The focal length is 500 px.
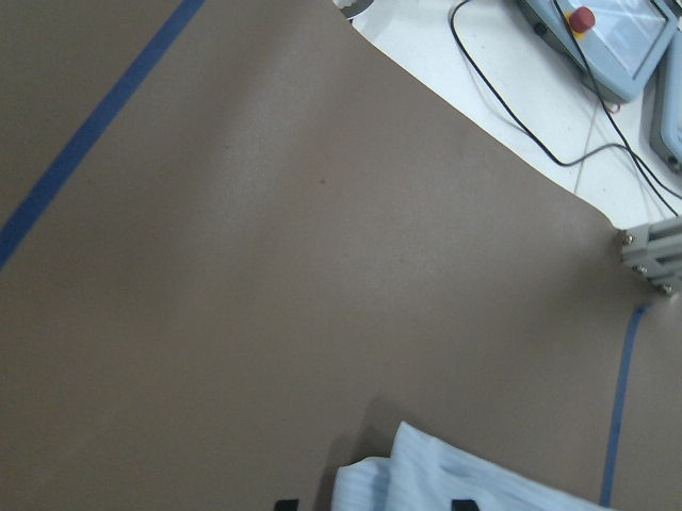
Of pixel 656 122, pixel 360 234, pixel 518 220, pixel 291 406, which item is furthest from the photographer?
pixel 656 122

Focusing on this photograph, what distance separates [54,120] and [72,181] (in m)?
0.033

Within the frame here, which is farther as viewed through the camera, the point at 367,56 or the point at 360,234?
the point at 367,56

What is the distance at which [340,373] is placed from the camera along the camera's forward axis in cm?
28.4

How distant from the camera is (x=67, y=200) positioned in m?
0.244

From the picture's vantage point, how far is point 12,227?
23.1 centimetres

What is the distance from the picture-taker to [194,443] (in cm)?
24.3

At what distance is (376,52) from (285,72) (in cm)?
7.7

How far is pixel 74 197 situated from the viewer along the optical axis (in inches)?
9.67

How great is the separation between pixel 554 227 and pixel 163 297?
29.4 centimetres

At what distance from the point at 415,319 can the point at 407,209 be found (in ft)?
0.244

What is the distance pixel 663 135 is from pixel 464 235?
47.4 centimetres

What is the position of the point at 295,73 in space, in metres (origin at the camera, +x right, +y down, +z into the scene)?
(-0.030, -0.119, 0.319)

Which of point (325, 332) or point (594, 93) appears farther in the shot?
point (594, 93)

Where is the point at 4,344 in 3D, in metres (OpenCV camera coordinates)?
(-0.150, 0.038, 0.219)

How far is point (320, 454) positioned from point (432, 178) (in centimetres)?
19.6

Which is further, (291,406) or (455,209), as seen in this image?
(455,209)

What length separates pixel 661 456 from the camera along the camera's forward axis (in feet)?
1.242

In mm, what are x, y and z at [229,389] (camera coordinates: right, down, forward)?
(-58, 68, 256)

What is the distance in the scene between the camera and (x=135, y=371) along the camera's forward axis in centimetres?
23.9

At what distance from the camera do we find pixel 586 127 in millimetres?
610

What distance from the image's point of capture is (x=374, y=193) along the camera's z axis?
0.324m

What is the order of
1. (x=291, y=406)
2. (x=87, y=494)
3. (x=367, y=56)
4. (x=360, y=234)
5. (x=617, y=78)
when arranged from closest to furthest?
(x=87, y=494), (x=291, y=406), (x=360, y=234), (x=367, y=56), (x=617, y=78)
